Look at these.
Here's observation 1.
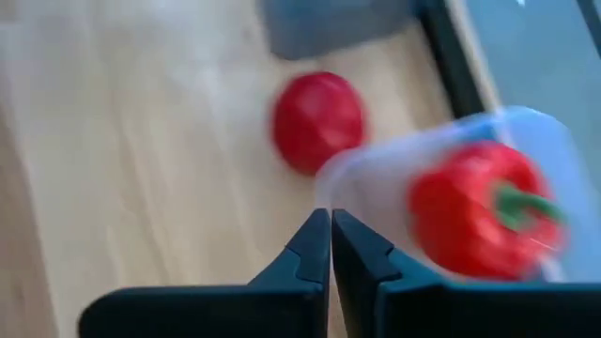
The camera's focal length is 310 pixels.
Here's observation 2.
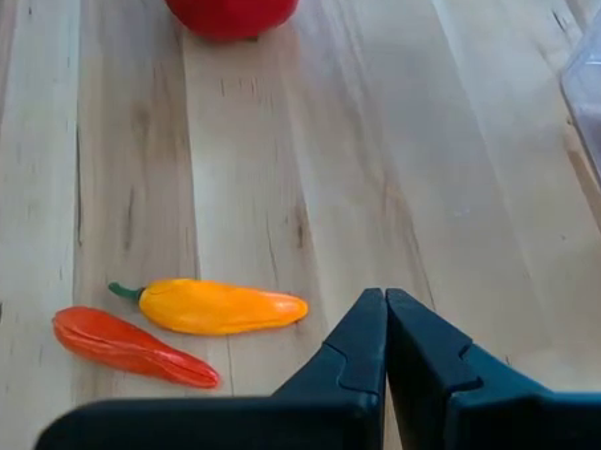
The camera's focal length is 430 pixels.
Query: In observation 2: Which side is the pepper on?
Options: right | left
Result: left
